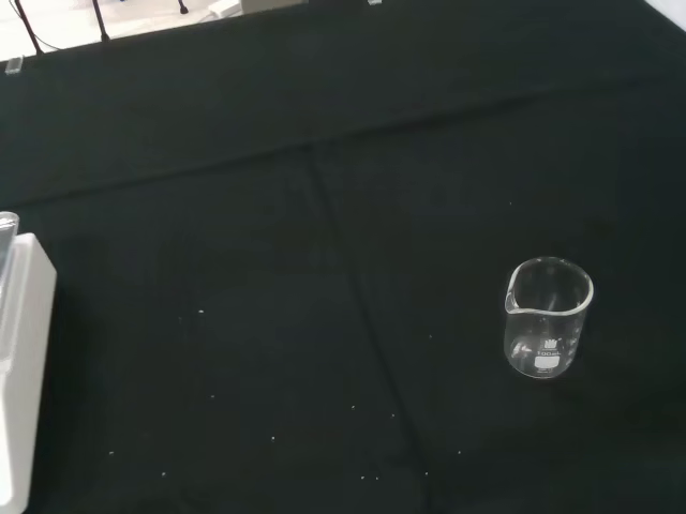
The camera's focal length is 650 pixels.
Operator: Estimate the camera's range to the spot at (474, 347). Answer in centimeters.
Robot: 50.1
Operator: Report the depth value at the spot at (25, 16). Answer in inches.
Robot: 97.9
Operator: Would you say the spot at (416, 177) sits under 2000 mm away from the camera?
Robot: yes
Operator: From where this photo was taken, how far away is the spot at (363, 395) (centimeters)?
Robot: 47.8
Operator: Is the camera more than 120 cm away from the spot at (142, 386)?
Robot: no
